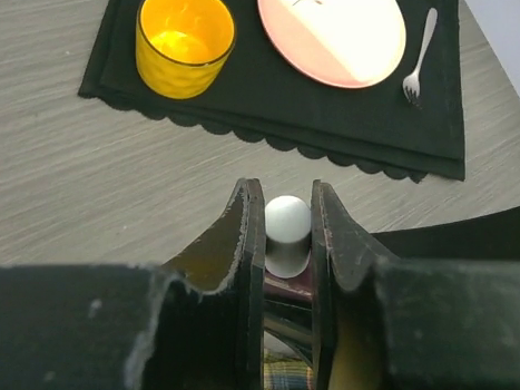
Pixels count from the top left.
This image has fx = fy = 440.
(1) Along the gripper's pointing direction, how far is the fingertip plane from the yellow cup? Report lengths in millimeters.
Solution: ~303 millimetres.
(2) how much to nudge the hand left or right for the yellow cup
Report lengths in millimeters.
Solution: Left 112 millimetres.
